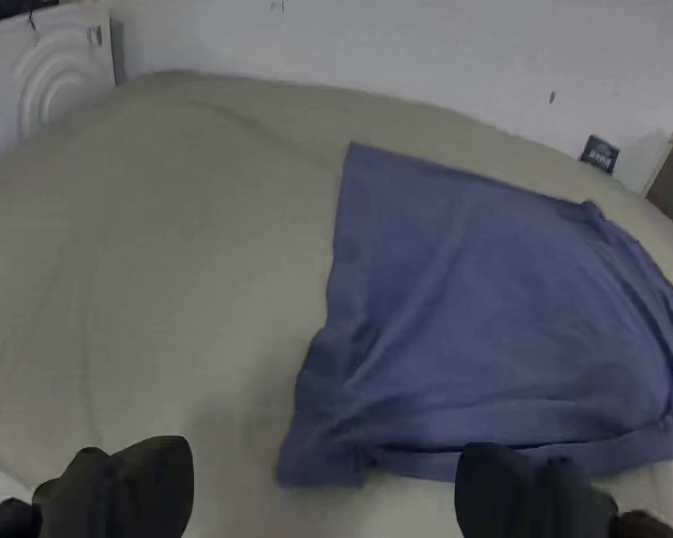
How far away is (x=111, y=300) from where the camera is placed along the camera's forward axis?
230 millimetres

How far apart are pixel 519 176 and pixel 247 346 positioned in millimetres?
642

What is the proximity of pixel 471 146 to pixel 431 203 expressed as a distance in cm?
38.3

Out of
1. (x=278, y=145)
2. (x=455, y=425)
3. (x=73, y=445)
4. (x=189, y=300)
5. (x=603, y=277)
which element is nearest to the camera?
(x=73, y=445)

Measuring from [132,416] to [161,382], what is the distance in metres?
0.03

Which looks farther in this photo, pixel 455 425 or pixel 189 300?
pixel 189 300

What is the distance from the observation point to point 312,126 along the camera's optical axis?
583 millimetres

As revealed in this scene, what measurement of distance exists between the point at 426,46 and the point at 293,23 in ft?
1.43

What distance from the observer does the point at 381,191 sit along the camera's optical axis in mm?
420

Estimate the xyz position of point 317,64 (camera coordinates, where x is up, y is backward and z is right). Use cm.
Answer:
(69.7, -97.3, -5.8)

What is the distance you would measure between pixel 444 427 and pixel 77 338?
0.28 meters

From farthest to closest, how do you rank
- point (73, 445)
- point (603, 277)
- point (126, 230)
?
1. point (603, 277)
2. point (126, 230)
3. point (73, 445)

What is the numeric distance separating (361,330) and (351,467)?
0.355ft

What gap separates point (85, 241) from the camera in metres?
0.28

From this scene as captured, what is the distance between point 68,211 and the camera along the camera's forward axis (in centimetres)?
30.6

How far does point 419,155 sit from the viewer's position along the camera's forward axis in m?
0.55

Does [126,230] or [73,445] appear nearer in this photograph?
[73,445]

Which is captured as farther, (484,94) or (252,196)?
(484,94)

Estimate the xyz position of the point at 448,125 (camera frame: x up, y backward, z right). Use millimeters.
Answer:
(398, -811, 306)

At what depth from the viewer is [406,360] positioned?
241mm

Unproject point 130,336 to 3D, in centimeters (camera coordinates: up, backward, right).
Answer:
(-4.8, -21.0, -15.6)

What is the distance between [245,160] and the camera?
43.9 cm

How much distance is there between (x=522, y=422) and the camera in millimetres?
208
